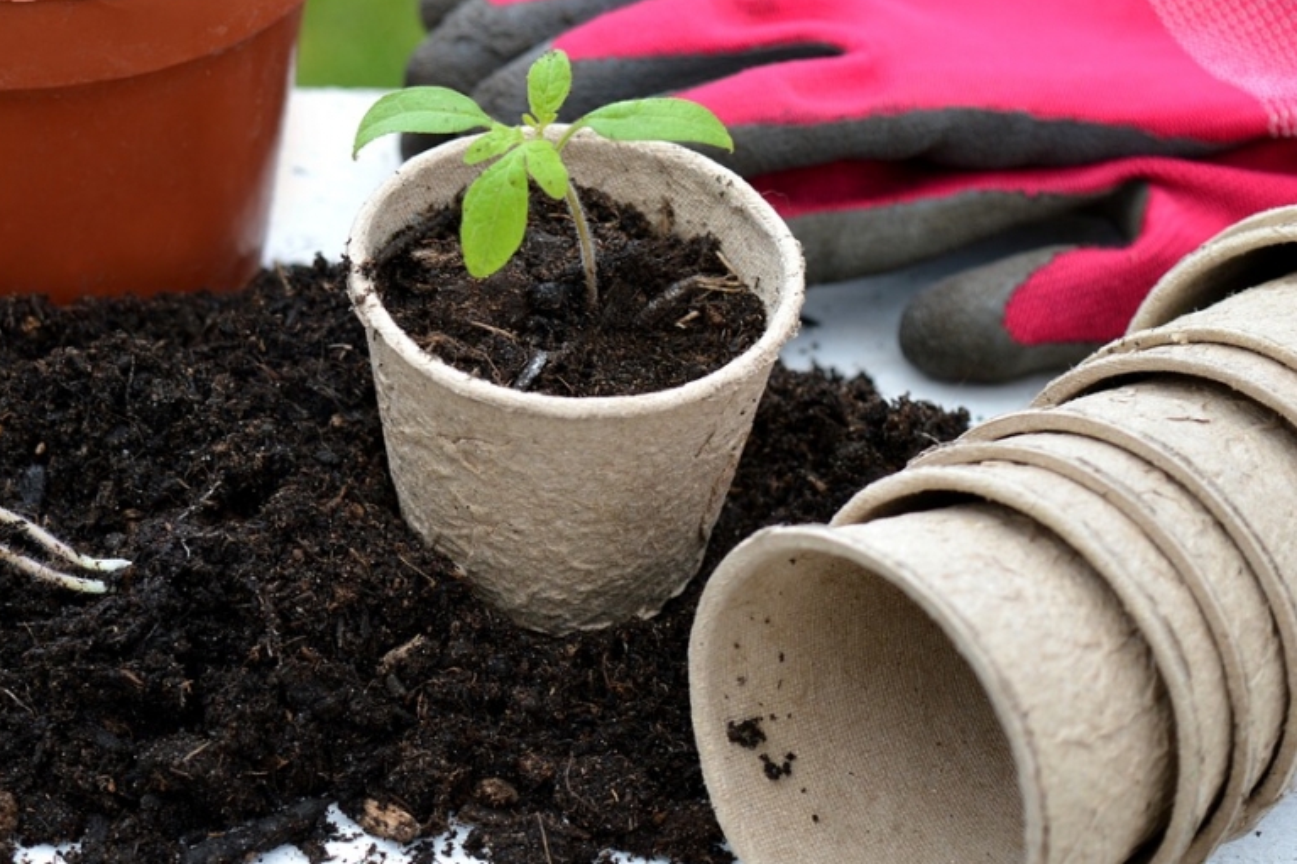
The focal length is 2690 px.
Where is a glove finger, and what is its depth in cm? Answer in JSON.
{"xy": [927, 215], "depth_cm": 50.4}
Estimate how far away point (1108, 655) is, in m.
0.376
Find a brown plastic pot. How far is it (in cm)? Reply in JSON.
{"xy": [4, 71], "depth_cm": 45.7}
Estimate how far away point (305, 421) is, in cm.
46.4
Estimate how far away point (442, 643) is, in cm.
43.6
